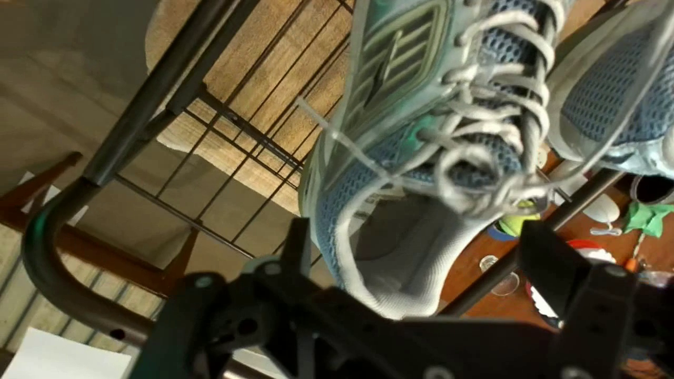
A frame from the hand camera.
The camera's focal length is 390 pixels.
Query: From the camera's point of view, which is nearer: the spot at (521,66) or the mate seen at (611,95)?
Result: Closer: the spot at (521,66)
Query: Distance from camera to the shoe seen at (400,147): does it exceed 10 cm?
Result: Yes
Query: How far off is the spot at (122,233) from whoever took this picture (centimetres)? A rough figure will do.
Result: Around 149 cm.
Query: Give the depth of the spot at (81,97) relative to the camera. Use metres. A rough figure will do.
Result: Close to 1.28 m.
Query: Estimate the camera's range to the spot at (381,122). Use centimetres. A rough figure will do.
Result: 18 cm, roughly.
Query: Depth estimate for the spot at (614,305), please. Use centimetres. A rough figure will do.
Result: Roughly 9 cm from the viewpoint.
